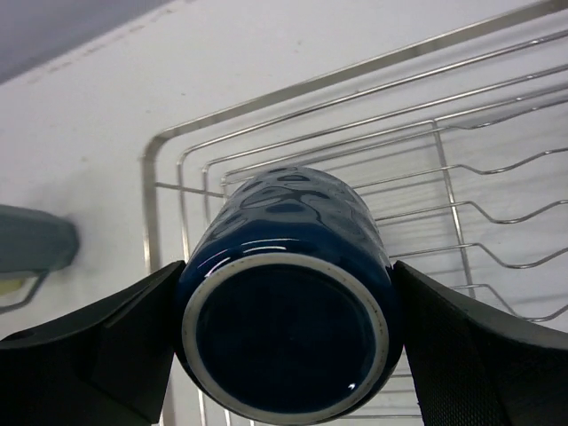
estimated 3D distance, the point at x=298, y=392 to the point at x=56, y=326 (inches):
2.8
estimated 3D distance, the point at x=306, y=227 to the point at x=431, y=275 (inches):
8.5
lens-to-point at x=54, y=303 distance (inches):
16.9
